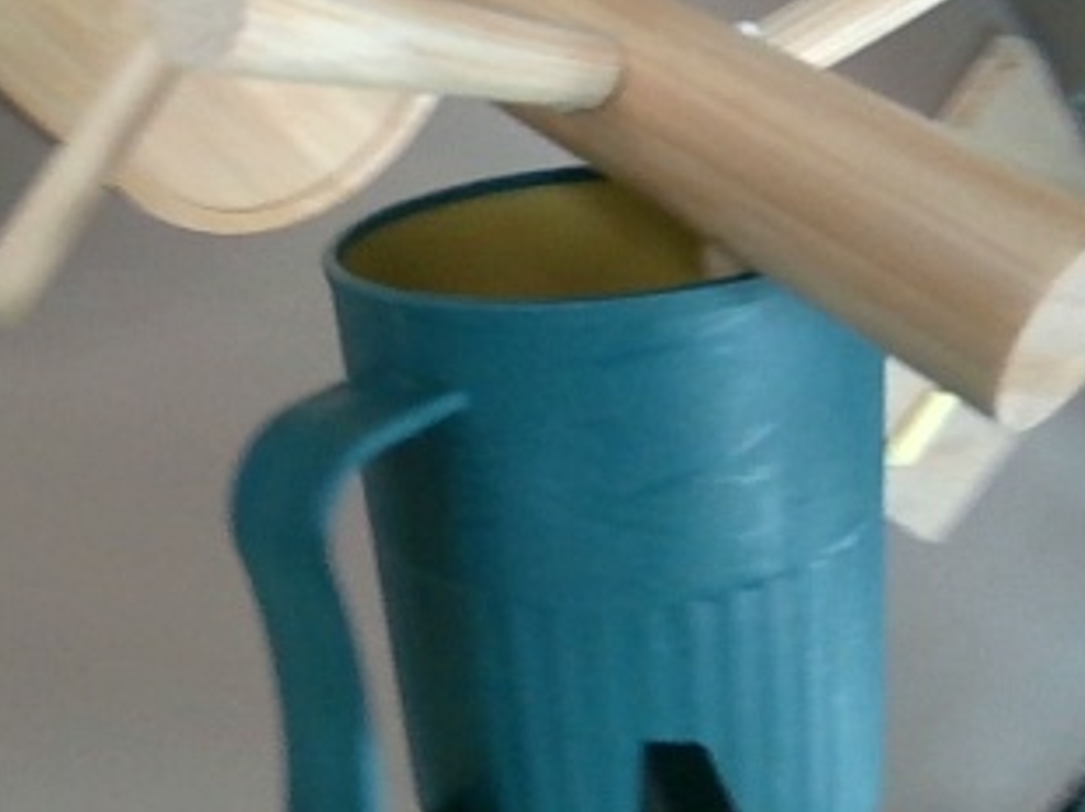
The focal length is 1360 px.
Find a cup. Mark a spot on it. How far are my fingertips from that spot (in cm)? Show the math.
Where the fingertips would meet: at (303, 783), depth ≈ 16.4 cm
Cup: at (614, 449), depth ≈ 16.7 cm
Ahead = object depth - fingertip depth = 16.7 - 16.4 = 0.3 cm
Right of the fingertips ≈ 3.8 cm
Down from the fingertips ≈ -4.0 cm
Straight-line distance = √(ahead² + right² + down²) = √(0.3² + 3.8² + (-4.0)²) = 5.5 cm
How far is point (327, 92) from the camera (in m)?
0.43
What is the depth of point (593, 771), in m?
0.18
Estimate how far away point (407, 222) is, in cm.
20.5
